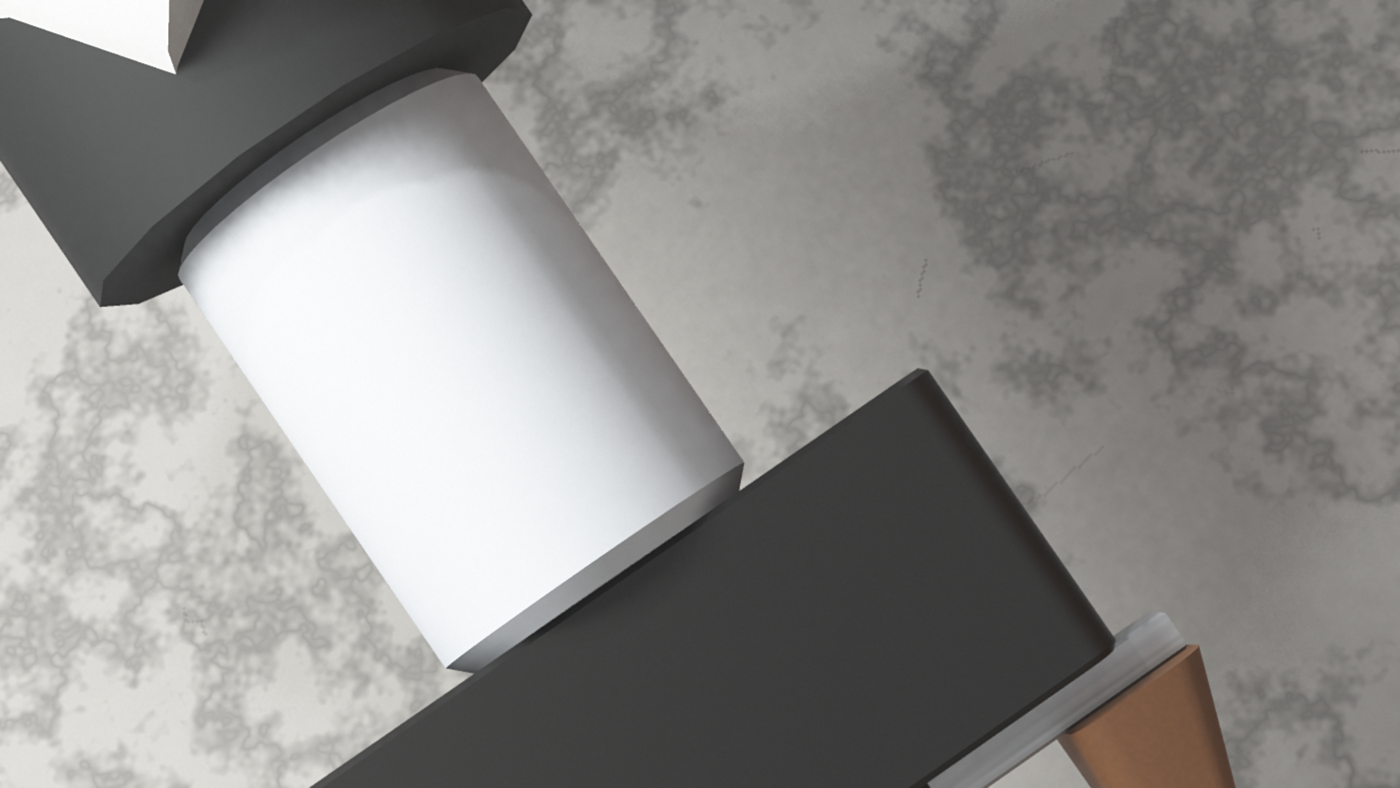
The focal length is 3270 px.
Looking at this photo, is the spot at pixel (x=757, y=196) farther from the camera than the spot at pixel (x=741, y=686)? True or false? True.
what depth is the spot at pixel (x=1157, y=716) at
Give it in inches. 16.7
How far away does the spot at pixel (x=647, y=555) sit from the point where this was shot? Give it in inches. 16.7
What distance is the spot at pixel (x=731, y=474) from the camera at? Give it in inches. 17.0
Work out how far the spot at pixel (x=1041, y=754) is from the camera's viewpoint. Give it in inches. 22.2
Depth of the spot at pixel (x=1090, y=746) from the viewer? Give it in inches. 16.8
